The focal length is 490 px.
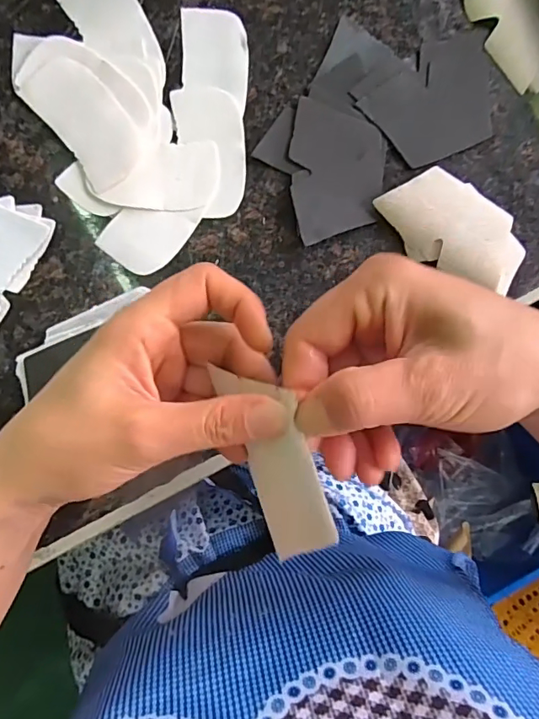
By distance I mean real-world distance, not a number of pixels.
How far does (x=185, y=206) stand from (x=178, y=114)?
6.2cm

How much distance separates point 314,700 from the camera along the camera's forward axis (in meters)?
0.204

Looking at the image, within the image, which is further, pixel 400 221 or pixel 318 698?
pixel 400 221

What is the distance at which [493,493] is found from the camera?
0.789m

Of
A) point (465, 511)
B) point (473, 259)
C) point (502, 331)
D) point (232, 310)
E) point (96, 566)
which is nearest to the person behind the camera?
point (502, 331)

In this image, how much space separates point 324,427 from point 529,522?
0.707 metres

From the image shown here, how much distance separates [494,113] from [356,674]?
1.186 feet

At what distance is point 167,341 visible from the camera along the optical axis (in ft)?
0.711

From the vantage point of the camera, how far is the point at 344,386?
178 mm

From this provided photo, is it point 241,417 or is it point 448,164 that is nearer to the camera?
point 241,417

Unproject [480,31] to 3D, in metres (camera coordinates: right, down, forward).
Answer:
(0.148, -0.230, 0.343)

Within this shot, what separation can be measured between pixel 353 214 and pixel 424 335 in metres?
0.168

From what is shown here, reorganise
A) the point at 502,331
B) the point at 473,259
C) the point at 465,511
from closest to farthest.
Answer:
1. the point at 502,331
2. the point at 473,259
3. the point at 465,511

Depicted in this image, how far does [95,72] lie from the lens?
1.048 feet

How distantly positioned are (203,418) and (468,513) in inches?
28.80

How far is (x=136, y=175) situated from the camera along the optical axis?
12.66 inches

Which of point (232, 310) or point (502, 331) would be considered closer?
point (502, 331)

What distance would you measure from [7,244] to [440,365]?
0.890 ft

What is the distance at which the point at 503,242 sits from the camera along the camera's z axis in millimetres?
339

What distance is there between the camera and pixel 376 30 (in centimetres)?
34.1

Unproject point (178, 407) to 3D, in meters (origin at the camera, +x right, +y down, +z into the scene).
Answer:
(-0.037, 0.019, 0.197)

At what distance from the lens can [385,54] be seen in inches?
13.37

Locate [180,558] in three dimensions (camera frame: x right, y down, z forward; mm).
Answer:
(-69, 155, 382)
